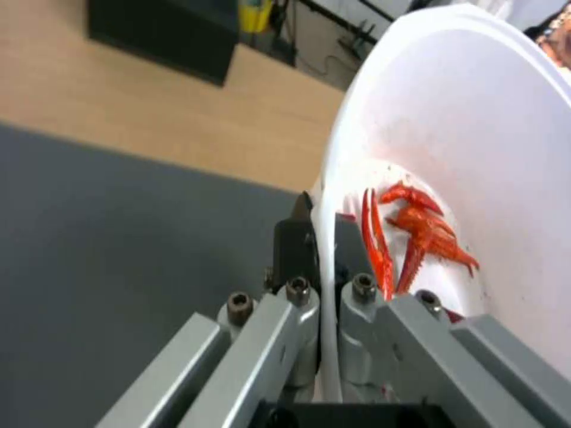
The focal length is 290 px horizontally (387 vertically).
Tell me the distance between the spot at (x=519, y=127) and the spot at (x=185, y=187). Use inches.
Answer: I'd say 13.7 in.
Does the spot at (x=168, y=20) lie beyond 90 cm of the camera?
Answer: No.
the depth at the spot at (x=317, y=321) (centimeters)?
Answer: The depth is 9.7 cm.
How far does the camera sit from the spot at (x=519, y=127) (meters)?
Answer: Its depth is about 0.191 m.
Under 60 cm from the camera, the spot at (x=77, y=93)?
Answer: Yes.
